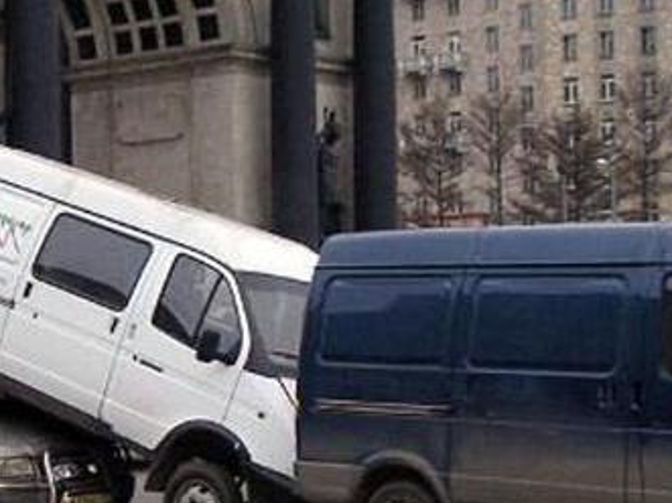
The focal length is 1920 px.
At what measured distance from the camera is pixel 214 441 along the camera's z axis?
47.2ft

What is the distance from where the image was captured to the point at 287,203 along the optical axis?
4416 centimetres

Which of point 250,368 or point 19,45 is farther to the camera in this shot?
point 19,45

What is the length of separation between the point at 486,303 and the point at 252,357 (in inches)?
98.0

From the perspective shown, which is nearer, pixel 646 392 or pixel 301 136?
pixel 646 392

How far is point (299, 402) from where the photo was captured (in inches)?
527

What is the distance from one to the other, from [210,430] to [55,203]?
8.74 ft

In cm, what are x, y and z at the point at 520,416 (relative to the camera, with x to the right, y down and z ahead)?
(117, 105, 1216)

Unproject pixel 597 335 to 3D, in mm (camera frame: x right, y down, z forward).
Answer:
(1611, 520, 11876)

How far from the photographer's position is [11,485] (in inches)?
597

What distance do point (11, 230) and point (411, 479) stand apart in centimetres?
489

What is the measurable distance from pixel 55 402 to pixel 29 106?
22505 mm

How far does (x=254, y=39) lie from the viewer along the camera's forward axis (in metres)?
44.7

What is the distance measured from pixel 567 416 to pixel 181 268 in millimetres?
4034

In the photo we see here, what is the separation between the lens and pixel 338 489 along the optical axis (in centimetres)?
1307

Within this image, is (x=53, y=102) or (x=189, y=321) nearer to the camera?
(x=189, y=321)

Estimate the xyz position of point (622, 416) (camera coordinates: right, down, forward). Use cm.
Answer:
(174, 101, 1172)

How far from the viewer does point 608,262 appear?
1188 centimetres

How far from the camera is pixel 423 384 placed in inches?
497

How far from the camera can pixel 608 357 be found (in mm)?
11802

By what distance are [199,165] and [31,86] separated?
8.22m

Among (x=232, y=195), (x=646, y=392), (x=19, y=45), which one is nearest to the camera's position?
(x=646, y=392)

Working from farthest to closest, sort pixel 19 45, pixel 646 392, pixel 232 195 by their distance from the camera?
pixel 232 195 > pixel 19 45 > pixel 646 392
